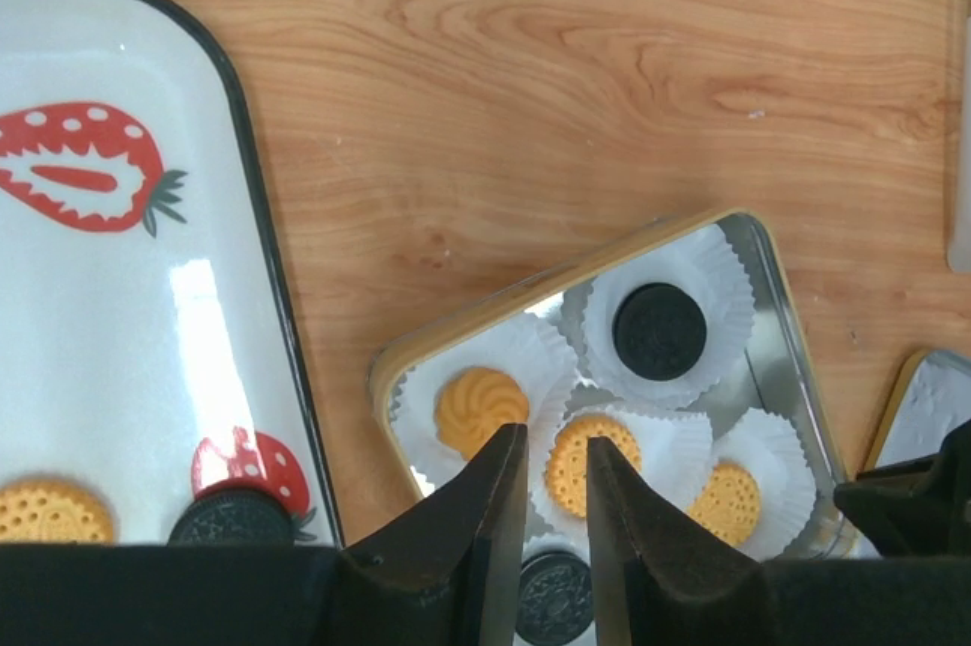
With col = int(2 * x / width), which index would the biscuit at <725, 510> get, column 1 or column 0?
column 1
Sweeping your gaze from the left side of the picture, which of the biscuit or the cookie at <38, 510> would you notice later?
the biscuit
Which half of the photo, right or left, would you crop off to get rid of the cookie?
left
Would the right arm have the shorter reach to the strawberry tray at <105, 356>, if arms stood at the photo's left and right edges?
no
